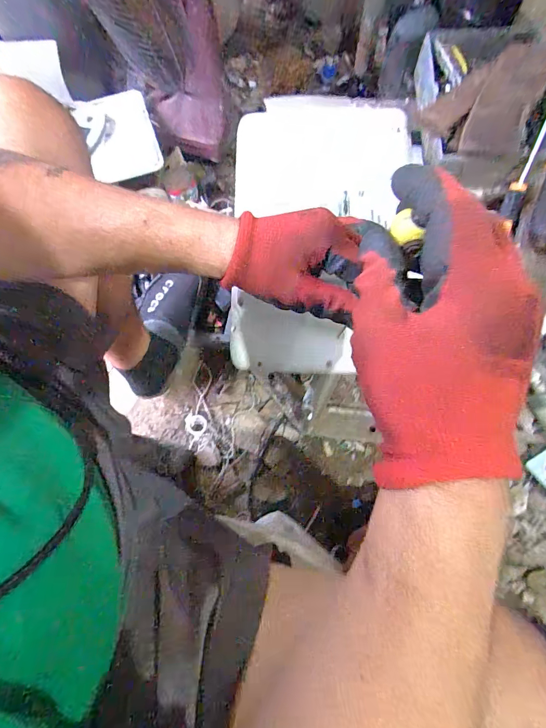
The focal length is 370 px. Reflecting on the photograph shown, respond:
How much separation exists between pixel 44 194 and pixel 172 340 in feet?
1.386

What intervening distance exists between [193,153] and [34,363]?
778 mm

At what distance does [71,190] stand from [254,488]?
0.611 metres

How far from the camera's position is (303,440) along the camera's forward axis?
751mm

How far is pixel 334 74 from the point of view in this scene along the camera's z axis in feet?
3.740

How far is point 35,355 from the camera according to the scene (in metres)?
0.345

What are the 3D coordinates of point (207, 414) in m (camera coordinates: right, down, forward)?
(-0.139, 0.107, 0.780)

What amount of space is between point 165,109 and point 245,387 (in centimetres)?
73.1

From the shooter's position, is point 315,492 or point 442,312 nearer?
point 442,312

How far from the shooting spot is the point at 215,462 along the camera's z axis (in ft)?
2.445

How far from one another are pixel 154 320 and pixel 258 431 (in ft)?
0.990

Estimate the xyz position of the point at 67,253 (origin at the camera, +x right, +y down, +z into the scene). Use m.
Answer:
(-0.156, -0.084, 0.280)

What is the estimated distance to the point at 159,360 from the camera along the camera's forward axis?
0.681 metres

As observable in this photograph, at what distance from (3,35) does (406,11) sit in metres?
0.880

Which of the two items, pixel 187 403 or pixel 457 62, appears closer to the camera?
pixel 457 62

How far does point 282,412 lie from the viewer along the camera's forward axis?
0.759 meters

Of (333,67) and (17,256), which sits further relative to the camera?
(333,67)

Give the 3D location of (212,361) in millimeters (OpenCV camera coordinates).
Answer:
(-124, -6, 763)

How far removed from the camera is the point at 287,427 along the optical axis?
75.5 centimetres

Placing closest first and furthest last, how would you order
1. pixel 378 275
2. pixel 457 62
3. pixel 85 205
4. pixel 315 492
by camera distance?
pixel 378 275
pixel 85 205
pixel 457 62
pixel 315 492

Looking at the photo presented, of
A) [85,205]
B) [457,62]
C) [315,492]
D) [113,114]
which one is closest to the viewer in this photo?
[85,205]

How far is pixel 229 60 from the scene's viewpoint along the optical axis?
1.109 meters

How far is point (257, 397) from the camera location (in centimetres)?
79.4
